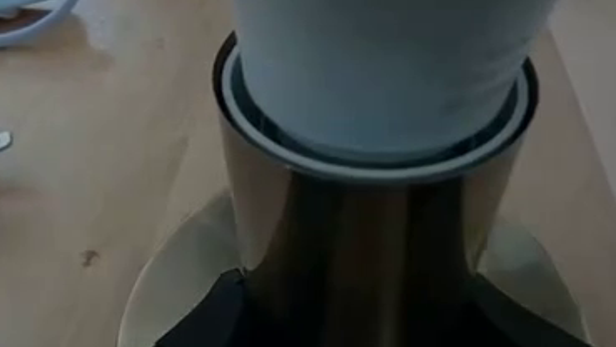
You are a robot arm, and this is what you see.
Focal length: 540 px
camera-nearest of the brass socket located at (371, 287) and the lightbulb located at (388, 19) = the lightbulb
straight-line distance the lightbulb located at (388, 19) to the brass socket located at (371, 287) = 3.6 cm
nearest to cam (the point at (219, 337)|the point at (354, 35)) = the point at (354, 35)
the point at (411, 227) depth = 6.4 cm
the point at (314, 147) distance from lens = 6.2 cm
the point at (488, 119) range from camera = 6.3 cm
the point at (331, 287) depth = 7.2 cm
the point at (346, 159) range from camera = 6.2 cm
